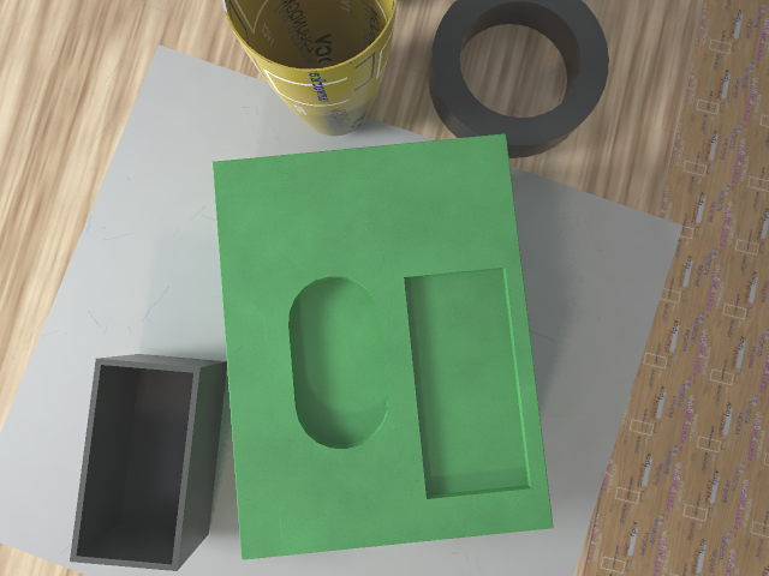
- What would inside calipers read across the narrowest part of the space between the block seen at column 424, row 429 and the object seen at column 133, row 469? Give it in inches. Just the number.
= 0.8
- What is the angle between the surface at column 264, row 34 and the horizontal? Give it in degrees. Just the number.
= 82
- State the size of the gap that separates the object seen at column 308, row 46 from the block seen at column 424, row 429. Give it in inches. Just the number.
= 0.9
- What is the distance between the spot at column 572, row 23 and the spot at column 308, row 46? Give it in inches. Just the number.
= 6.6
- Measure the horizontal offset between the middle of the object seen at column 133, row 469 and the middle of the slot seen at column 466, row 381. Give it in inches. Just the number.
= 7.2
